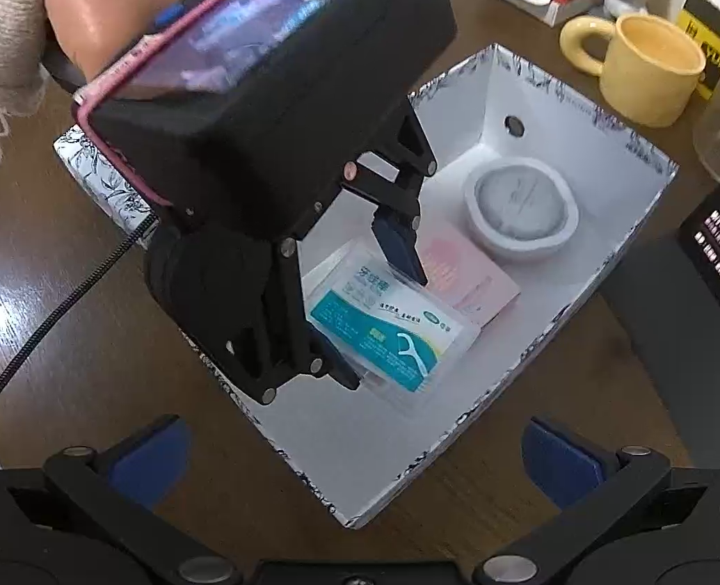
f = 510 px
Question: What is the Euclidean distance between the surface at [43, 276] and the surface at [296, 394] in centimeters? Return JSON.
Answer: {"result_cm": 24.4}

Question: What depth would a depth sensor at the camera report for the surface at [643, 289] in centimeters? Return JSON.
Answer: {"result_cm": 34.4}

Question: Tell me the distance between the surface at [403, 12] and the surface at [643, 289]. Give it in centimeters. Return JSON.
Answer: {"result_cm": 32.3}

Question: Camera-wise, the surface at [101, 495] or the surface at [251, 30], which is closer? Return JSON.
Answer: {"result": "surface at [101, 495]"}

Question: Q: distance between the surface at [101, 495] and the surface at [98, 6] in centimeters? Return JSON.
Answer: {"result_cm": 14.5}

Question: Which one is less deep in the scene, the surface at [403, 12] or the surface at [296, 394]? Return JSON.
Answer: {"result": "surface at [403, 12]"}

Question: What margin of depth does the surface at [43, 276] have over the surface at [98, 6] in centimeters? Return JSON.
Answer: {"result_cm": 24.0}

